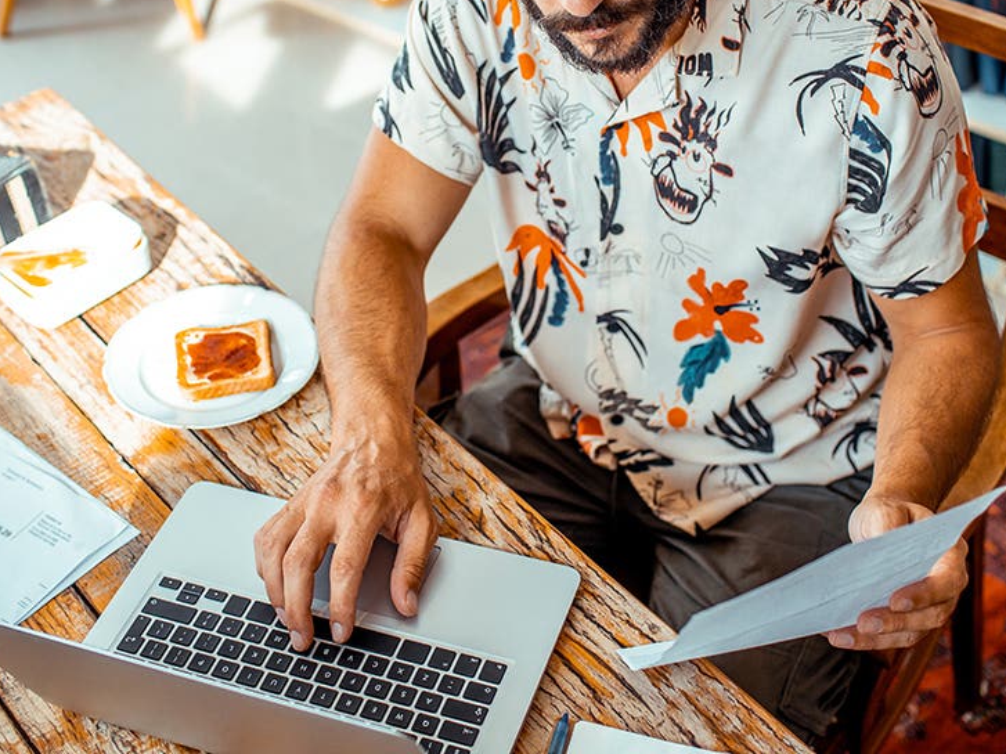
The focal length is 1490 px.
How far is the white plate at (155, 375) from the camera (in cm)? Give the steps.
Edges: (103, 375), (316, 339)
Physical span ≈ 21.8 cm
Span in the image = √((316 − 103)² + (375 − 339)²) = 216 px
Depth = focal length × physical span / span in the image = 1490 × 21.8 / 216 = 150.4 cm
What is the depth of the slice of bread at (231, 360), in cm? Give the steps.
Edges: (176, 368), (273, 356)
Physical span ≈ 9.7 cm
Span in the image = √((273 − 176)² + (368 − 356)²) = 98 px
Depth = focal length × physical span / span in the image = 1490 × 9.7 / 98 = 147.5 cm
